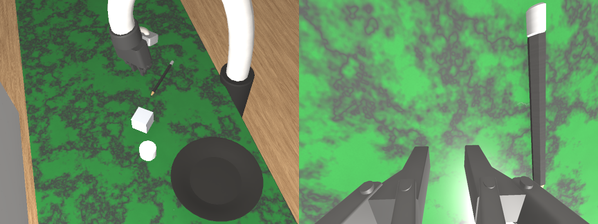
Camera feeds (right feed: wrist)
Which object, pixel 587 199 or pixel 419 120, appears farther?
pixel 587 199

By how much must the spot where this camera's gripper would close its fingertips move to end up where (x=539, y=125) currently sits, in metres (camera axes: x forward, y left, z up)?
(0.002, -0.061, 0.020)

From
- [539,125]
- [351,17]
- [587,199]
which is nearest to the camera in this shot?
[351,17]

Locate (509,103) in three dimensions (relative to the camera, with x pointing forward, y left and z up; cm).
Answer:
(8.0, -4.1, 0.5)

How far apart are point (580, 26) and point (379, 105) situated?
0.131 metres

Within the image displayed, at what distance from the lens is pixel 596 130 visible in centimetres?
10.0

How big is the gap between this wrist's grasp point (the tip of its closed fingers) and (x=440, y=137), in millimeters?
13

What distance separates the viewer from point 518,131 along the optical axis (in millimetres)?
87

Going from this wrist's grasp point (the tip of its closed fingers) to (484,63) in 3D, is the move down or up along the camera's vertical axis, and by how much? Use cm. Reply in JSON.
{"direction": "up", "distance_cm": 5.8}

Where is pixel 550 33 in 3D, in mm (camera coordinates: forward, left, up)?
(73, -62, 48)

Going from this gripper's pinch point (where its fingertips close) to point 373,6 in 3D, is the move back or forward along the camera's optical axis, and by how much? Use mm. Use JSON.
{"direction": "back", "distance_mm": 21}

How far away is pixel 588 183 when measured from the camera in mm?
116

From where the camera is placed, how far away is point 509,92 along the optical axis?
78 mm

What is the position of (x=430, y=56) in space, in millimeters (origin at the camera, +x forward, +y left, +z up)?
(65, 10, 30)

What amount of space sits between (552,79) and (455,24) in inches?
2.89

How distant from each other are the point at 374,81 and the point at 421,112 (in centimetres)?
3.0

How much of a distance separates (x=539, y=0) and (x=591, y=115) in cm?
9.5

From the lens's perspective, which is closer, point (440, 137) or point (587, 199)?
point (440, 137)

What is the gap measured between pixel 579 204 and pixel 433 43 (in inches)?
8.00

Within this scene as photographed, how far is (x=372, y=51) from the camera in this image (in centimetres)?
6.0

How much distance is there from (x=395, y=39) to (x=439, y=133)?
5.8 centimetres

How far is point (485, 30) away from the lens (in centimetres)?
6.6

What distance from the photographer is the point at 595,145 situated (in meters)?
0.104

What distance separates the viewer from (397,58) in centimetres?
6.3

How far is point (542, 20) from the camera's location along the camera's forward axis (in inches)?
2.41

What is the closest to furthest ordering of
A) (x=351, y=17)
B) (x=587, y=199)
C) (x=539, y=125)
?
(x=351, y=17)
(x=539, y=125)
(x=587, y=199)

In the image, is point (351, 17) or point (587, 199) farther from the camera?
point (587, 199)
